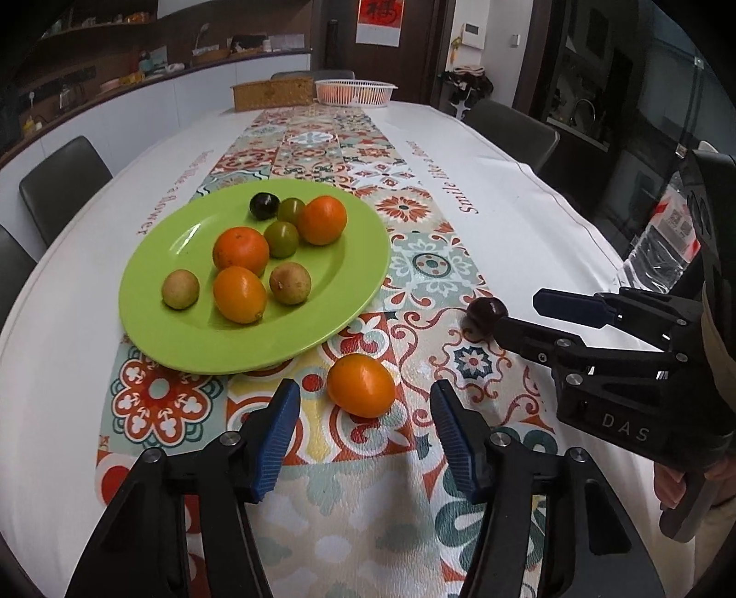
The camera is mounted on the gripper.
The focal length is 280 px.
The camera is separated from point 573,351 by 9.5 cm.
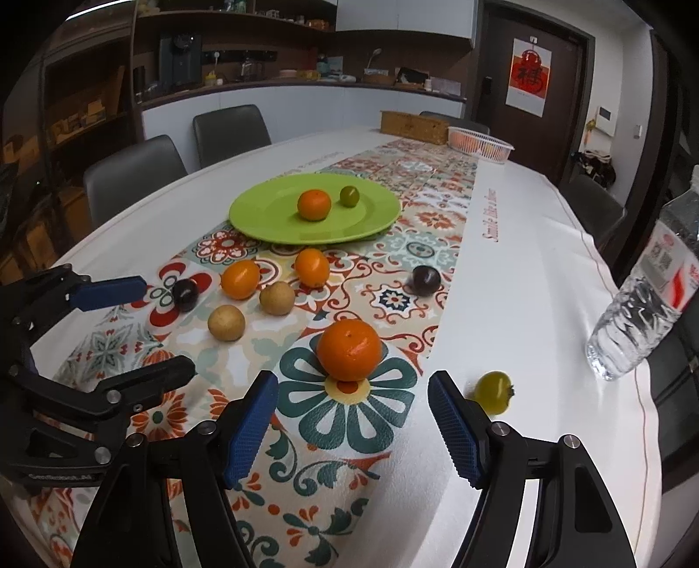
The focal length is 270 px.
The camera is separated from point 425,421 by 15.4 cm.
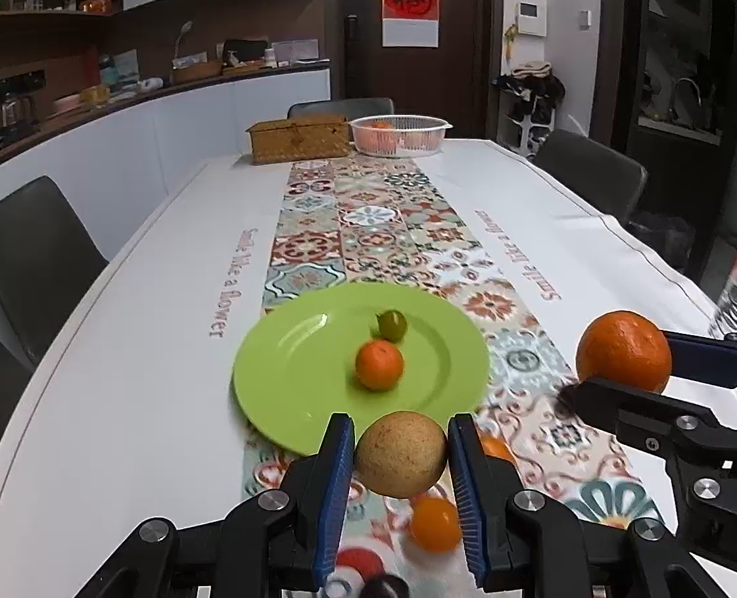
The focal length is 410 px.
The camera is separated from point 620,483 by 23.3 cm.
